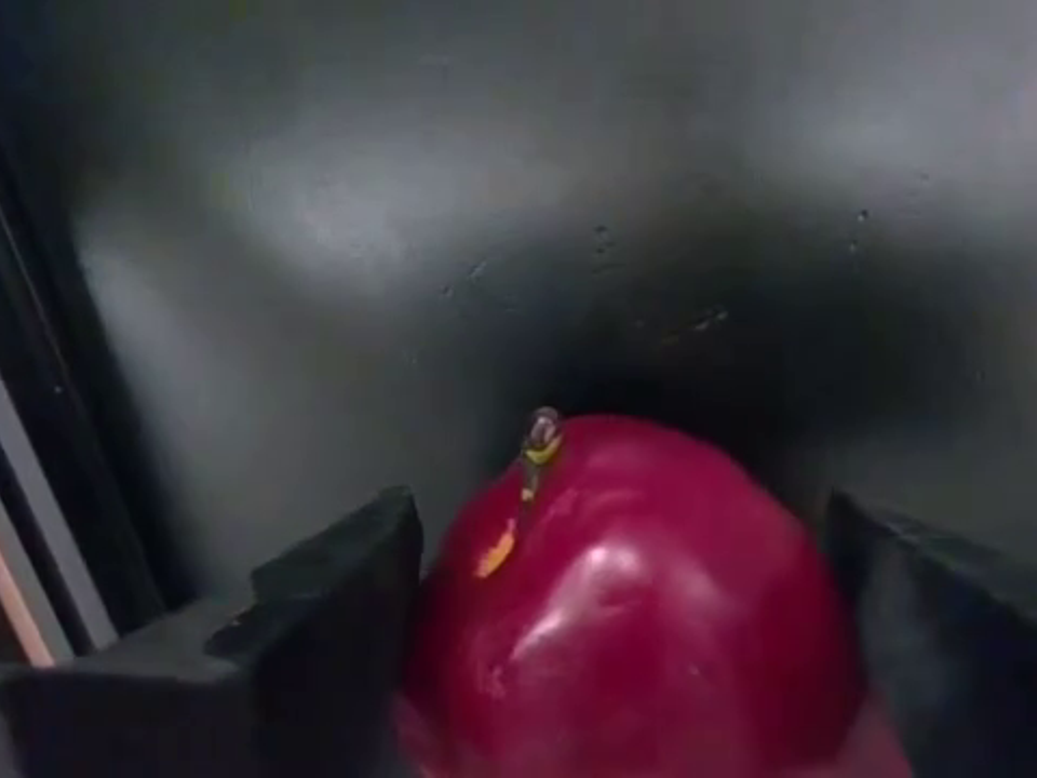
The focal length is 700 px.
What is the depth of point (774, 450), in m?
0.130
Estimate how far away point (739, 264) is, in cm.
11.9
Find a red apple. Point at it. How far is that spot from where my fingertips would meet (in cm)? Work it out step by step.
Where the fingertips would meet: pixel (628, 518), depth ~ 11.0 cm
Red apple: pixel (621, 606), depth ~ 8.2 cm
Forward = object depth - fingertip depth = 8.2 - 11.0 = -2.8 cm
Right of the fingertips ~ -0.3 cm
Down from the fingertips ~ 0.6 cm
Distance = sqrt(forward**2 + right**2 + down**2) = sqrt((-2.8)**2 + (-0.3)**2 + 0.6**2) = 2.9 cm
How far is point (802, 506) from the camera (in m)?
0.134
